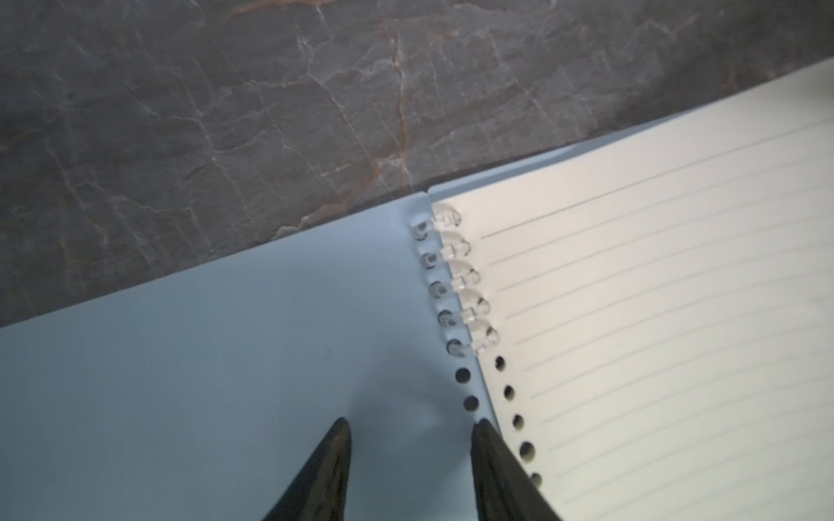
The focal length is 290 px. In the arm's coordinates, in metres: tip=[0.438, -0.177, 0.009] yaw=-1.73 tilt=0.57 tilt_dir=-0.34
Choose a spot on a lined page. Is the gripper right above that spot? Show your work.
Lined page: pixel (653, 255)
Where the gripper would land: (413, 421)
Gap right in the image ≈ 0.091 m
Gap up in the image ≈ 0.053 m
Image right, in the arm's axes = (cos(yaw), sin(yaw)) = (cos(-1.73), sin(-1.73)) = (-0.159, -0.987)
Image up, in the arm's axes = (-sin(yaw), cos(yaw)) = (0.987, -0.159)
Move = gap right * image right + gap up * image up = 0.091 * (-0.159, -0.987) + 0.053 * (0.987, -0.159) = (0.038, -0.098) m
Goal = tip + move = (0.438, -0.177) + (0.038, -0.098) = (0.476, -0.275) m
Length of the move = sqrt(0.038^2 + (-0.098)^2) = 0.105 m
Lined up (within 0.02 m)? 0.105 >= 0.02, so no
